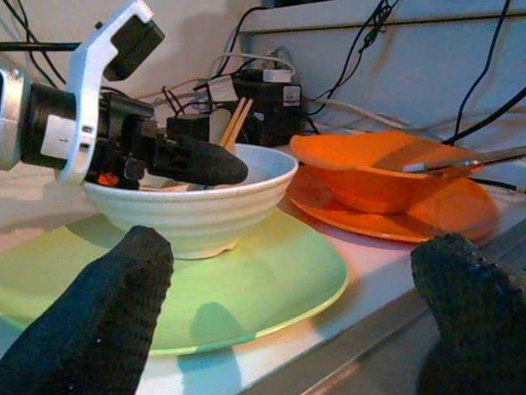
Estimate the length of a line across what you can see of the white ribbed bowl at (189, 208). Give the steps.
Physical span ≈ 11.3 cm
Edge pixels: (118, 227), (288, 184)
Span in pixels = √((288 - 118)² + (227 - 184)²) = 175 px
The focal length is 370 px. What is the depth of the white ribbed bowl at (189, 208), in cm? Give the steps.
Depth = focal length × physical span / span in pixels = 370 × 11.3 / 175 = 23.9 cm
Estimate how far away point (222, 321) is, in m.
0.21
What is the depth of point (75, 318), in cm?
6.1
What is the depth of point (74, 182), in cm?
22.1
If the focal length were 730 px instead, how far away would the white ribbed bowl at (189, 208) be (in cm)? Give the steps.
Depth = focal length × physical span / span in pixels = 730 × 11.3 / 175 = 47.1 cm
